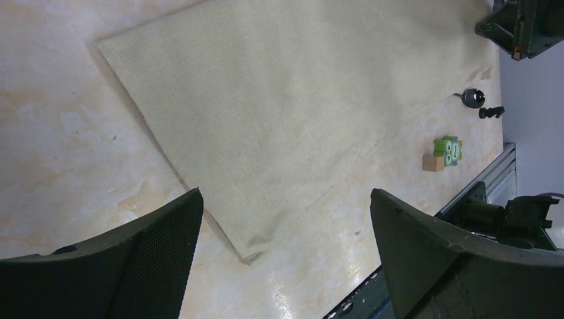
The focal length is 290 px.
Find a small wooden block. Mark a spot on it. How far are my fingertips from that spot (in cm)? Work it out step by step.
Where the fingertips would meet: pixel (286, 196), depth ≈ 14.9 cm
Small wooden block: pixel (433, 162), depth ≈ 47.7 cm
Forward = object depth - fingertip depth = 47.7 - 14.9 = 32.8 cm
Right of the fingertips ≈ 24.6 cm
Down from the fingertips ≈ -1.4 cm
Total distance = sqrt(forward^2 + right^2 + down^2) = sqrt(32.8^2 + 24.6^2 + (-1.4)^2) = 41.0 cm
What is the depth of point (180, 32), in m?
0.244
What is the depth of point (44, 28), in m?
0.193
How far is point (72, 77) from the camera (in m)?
0.204
